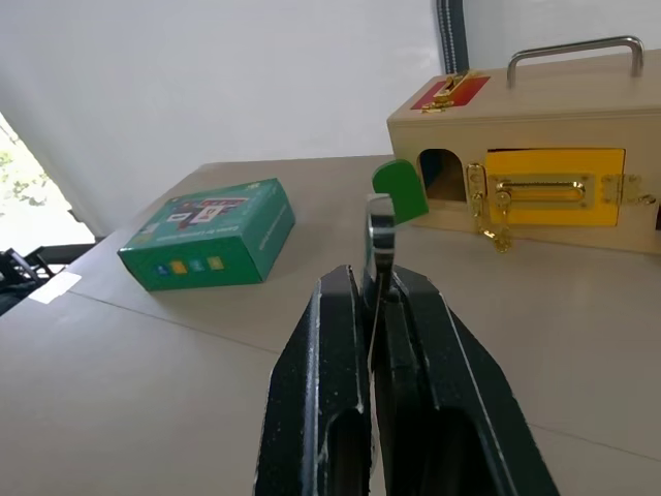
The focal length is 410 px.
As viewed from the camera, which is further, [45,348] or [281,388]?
[45,348]

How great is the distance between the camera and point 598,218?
0.341 m

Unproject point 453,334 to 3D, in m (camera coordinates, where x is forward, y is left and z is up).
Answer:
(0.068, -0.021, -0.014)

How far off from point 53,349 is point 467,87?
0.574 meters

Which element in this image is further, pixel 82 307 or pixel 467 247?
pixel 82 307

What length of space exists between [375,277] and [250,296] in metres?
0.412

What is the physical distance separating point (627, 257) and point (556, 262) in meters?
0.054

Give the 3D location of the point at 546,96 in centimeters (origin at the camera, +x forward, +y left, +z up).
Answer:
(33.7, -18.5, 12.9)

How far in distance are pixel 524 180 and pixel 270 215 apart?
11.29 inches

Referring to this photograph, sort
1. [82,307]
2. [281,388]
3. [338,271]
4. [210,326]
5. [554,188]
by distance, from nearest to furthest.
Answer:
[281,388], [338,271], [554,188], [210,326], [82,307]

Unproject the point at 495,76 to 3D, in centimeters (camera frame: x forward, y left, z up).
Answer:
(40.9, -17.1, 17.6)

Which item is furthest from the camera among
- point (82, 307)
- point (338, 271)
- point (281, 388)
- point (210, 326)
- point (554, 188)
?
point (82, 307)

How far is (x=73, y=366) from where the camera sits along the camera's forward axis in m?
0.465

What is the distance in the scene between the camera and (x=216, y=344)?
42.1cm

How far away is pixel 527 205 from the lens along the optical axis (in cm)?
36.5

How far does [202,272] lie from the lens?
49.5 centimetres

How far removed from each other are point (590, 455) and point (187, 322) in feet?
1.281

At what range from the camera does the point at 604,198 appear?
32.8 centimetres

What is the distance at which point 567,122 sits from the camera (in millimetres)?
313

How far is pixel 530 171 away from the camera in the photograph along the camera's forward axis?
1.140 feet

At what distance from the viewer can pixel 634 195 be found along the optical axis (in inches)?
12.43

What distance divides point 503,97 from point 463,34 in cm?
35.3

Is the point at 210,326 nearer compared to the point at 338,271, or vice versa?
the point at 338,271
